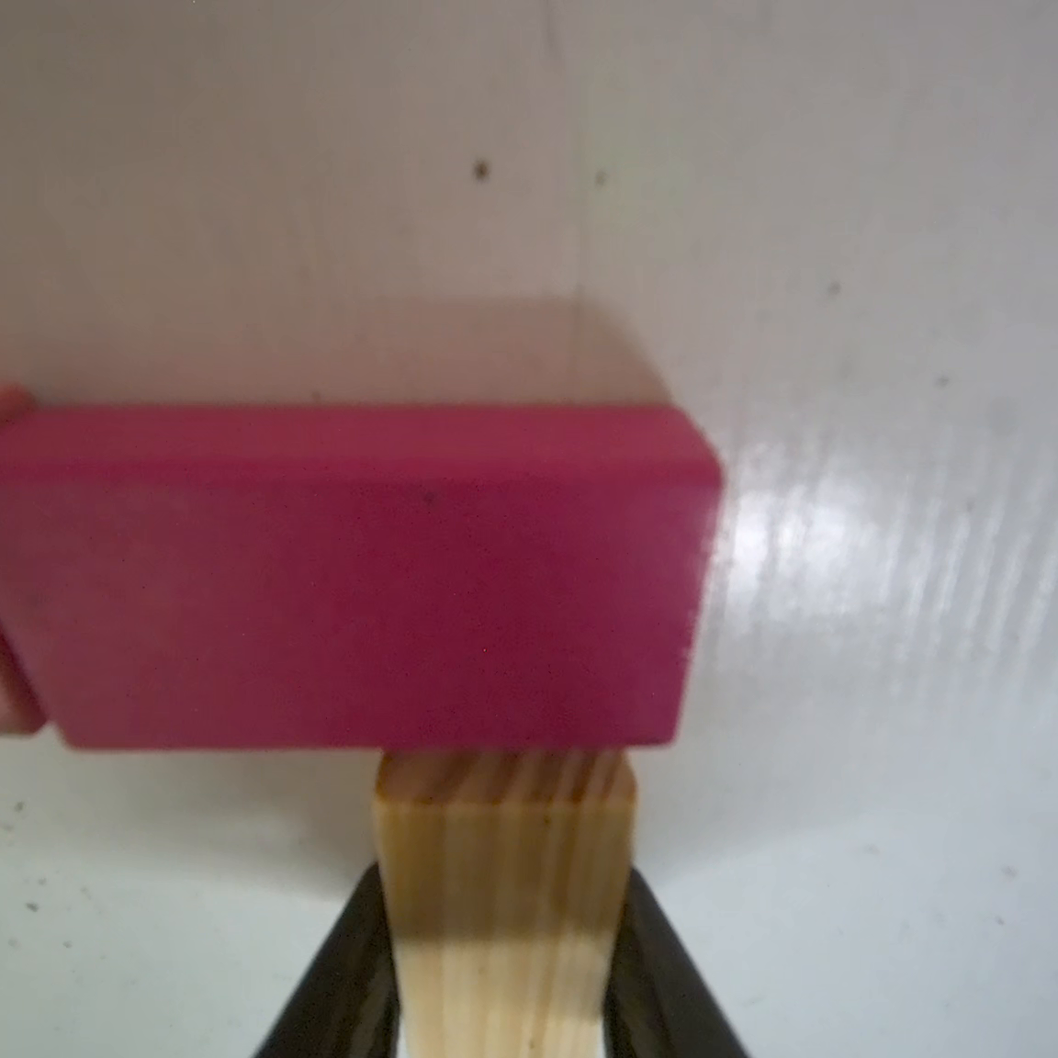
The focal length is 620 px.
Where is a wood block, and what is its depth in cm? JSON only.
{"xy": [503, 832], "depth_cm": 6.7}
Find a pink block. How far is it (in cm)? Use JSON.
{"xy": [399, 579], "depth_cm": 5.0}
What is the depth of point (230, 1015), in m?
0.115
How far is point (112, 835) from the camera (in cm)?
8.9
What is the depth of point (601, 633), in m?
0.052
